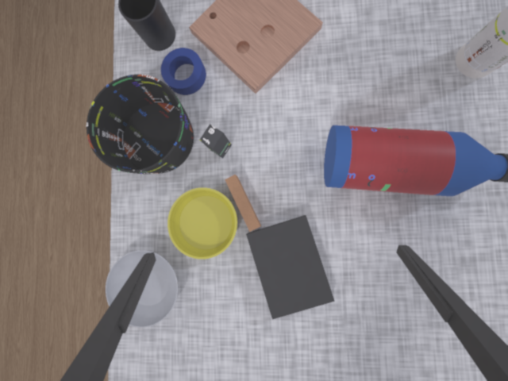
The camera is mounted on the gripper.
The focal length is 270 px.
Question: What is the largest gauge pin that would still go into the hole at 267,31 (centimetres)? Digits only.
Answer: 1.8

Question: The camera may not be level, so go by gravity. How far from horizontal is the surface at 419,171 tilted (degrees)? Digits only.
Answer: 28

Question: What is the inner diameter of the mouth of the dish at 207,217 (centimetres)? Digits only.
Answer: 8.0

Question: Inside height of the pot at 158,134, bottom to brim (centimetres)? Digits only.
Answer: 5.7

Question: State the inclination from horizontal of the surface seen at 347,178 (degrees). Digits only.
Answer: 51

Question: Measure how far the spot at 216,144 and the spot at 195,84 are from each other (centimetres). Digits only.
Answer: 10.2

